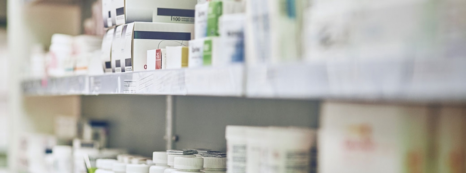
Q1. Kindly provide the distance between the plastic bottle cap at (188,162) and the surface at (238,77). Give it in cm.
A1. Somewhere around 30.2 centimetres.

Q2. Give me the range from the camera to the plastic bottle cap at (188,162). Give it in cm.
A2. Close to 133.8 centimetres.

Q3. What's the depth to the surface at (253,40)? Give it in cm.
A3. Around 108.1 centimetres.

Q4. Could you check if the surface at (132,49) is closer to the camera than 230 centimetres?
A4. yes

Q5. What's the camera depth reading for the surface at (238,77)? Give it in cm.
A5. The camera is 107.3 centimetres from the surface at (238,77).

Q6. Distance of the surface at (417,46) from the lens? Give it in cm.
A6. Roughly 90.7 centimetres from the viewpoint.

